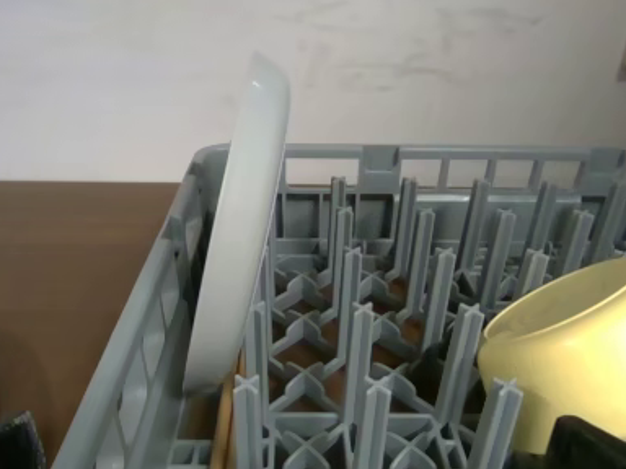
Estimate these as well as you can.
Please tell me the depth of the spot at pixel (460, 96) as seen from the camera. Roughly is fine.

Depth: 0.59m.

depth of the spot at pixel (25, 44)
Roughly is fine.

About 0.55m.

Along the camera's viewing axis, how much farther is the spot at pixel (64, 134) than the spot at pixel (30, 357)? Roughly is fine.

0.24m more distance.

